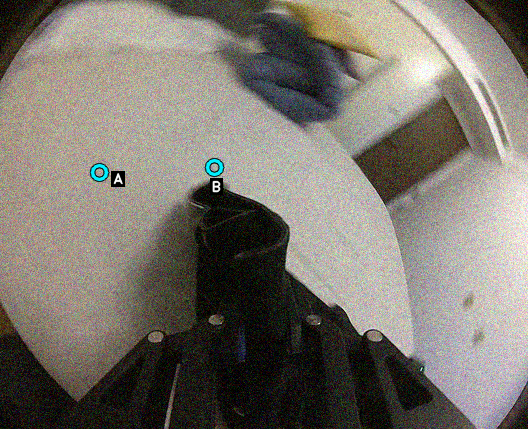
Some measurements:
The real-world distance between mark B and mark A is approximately 18.5 cm.
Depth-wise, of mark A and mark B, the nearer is mark A.
